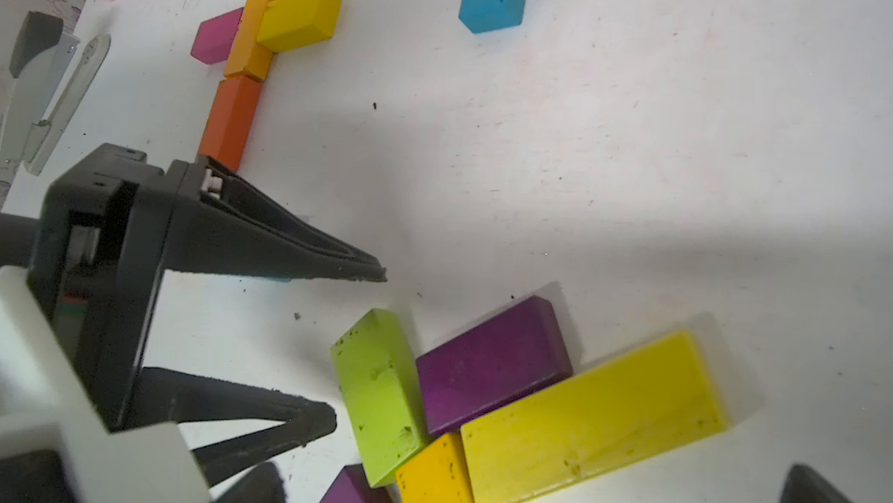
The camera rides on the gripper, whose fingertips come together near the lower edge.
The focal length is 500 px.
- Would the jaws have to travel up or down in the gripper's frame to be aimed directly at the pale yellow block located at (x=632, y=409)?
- Move the gripper down.
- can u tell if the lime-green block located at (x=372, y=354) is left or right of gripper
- Hmm, left.
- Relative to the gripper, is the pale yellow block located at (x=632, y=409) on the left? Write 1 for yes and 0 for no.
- 0
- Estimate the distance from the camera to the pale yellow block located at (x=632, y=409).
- I'd say 6.2 inches.
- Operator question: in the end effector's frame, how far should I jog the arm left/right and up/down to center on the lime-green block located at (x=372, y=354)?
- It's 2.5 inches to the left and 2.3 inches down in the gripper's frame.
